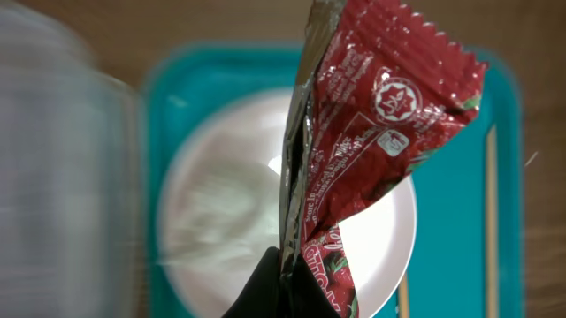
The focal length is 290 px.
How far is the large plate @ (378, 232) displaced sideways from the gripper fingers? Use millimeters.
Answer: Approximately 75 millimetres right.
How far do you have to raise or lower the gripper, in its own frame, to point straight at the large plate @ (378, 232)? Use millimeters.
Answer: You'd move 78 millimetres down.
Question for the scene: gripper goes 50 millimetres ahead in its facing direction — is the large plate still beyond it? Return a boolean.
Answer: true
